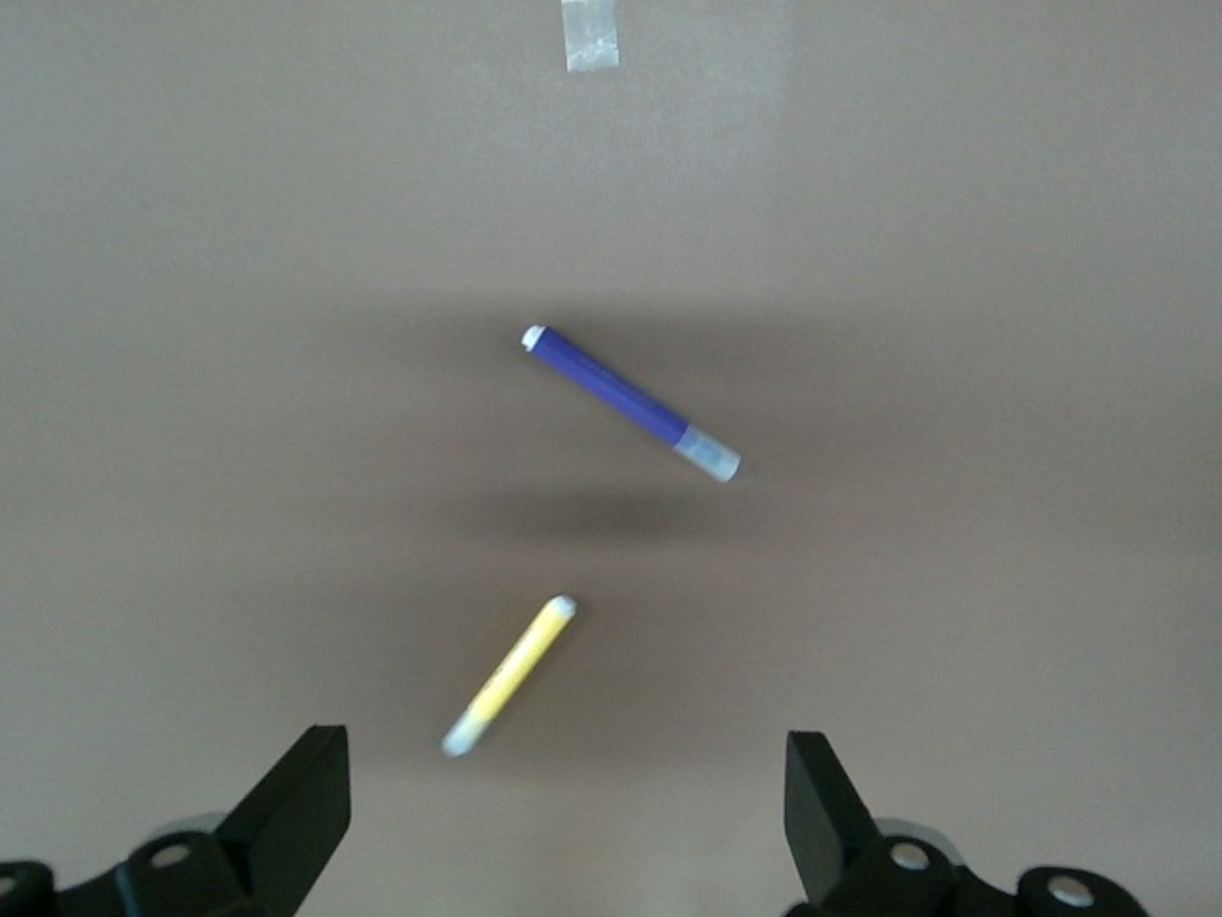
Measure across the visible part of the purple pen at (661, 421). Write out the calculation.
Physical size: about 13.4 cm
Endpoints: (528, 332), (734, 471)
Apparent size = sqrt((734 - 528)^2 + (471 - 332)^2) = 249 px
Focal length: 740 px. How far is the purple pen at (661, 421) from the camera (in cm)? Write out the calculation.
Distance from the camera = focal length * physical size / apparent size = 740 * 13.4 / 249 = 39.8 cm
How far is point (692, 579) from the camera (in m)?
0.433
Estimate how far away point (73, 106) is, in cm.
35.0
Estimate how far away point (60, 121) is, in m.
0.353
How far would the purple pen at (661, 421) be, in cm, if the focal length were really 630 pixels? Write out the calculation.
Distance from the camera = focal length * physical size / apparent size = 630 * 13.4 / 249 = 33.9 cm
